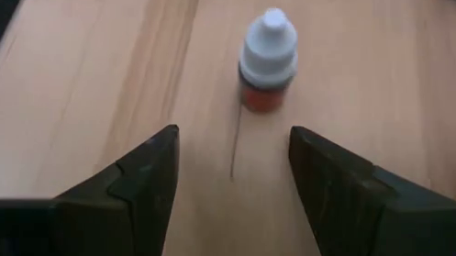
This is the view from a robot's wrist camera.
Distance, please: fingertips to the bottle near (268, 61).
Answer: 3.9 cm
